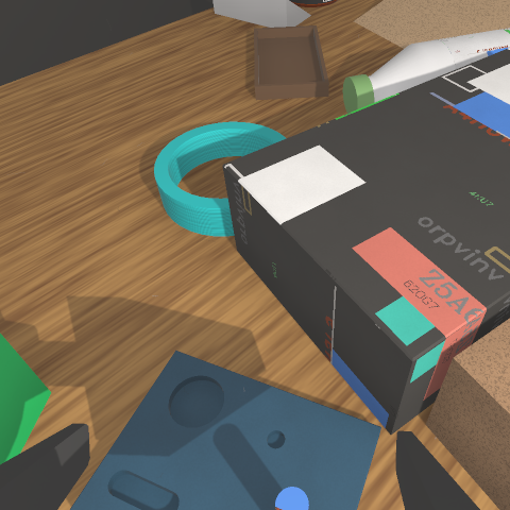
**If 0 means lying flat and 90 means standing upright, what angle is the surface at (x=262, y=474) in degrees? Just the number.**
0

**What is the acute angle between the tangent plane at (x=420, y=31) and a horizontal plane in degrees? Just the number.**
18

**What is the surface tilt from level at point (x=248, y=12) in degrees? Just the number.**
90

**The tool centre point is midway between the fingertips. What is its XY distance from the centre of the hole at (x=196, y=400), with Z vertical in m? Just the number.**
0.05

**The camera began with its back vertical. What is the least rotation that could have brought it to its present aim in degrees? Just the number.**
47

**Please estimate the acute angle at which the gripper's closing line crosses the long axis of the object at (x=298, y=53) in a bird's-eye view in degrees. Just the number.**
84

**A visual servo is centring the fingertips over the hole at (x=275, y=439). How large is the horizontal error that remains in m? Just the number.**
0.03

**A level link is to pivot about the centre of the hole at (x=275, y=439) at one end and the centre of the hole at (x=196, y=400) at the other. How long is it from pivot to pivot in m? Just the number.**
0.04

